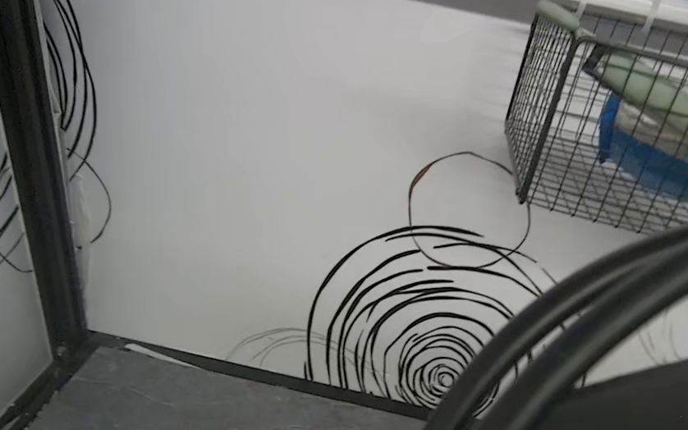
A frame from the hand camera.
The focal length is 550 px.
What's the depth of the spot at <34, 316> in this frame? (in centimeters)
60.6 centimeters.
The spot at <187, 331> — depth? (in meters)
0.648 meters.
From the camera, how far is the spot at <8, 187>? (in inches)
22.0 inches.
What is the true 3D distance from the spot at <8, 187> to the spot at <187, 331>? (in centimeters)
22.2 centimeters.
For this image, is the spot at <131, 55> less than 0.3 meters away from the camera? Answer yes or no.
No.
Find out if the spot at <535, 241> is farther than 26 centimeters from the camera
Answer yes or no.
Yes.
